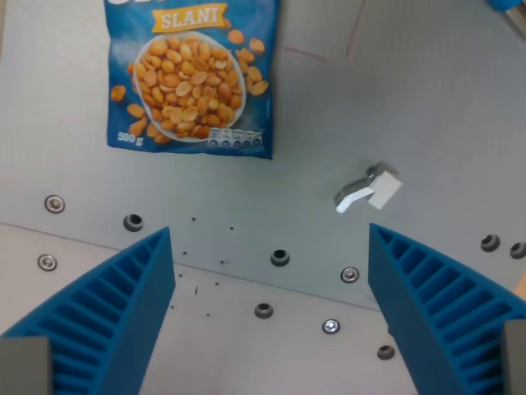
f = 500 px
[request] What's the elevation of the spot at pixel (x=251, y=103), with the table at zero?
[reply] Measured up from the table, the spot at pixel (x=251, y=103) is at 30mm.
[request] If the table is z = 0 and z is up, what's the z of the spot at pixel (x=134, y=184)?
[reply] Relative to the table, the height of the spot at pixel (x=134, y=184) is 0mm.
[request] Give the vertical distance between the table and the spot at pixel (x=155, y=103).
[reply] Relative to the table, the height of the spot at pixel (x=155, y=103) is 21mm.
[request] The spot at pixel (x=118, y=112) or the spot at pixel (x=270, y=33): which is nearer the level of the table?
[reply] The one that's lower is the spot at pixel (x=118, y=112).
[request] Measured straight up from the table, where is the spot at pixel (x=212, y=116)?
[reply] The spot at pixel (x=212, y=116) is 23mm above the table.
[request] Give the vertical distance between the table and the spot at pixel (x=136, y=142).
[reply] The spot at pixel (x=136, y=142) is 24mm above the table.
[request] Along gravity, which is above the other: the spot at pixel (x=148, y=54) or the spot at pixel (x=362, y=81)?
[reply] Of the spot at pixel (x=148, y=54) and the spot at pixel (x=362, y=81), the spot at pixel (x=148, y=54) is higher.
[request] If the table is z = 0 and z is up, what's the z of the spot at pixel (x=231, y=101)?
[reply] The spot at pixel (x=231, y=101) is 25mm above the table.
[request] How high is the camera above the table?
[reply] The camera is 422mm above the table.
